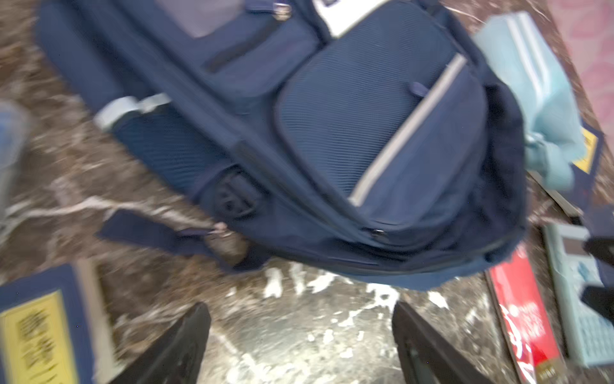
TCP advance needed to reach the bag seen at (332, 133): 0.12 metres
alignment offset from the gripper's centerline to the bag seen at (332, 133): Right 0.03 metres, up 0.05 metres
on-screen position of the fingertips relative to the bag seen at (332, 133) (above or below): Below
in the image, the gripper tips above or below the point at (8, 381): Above
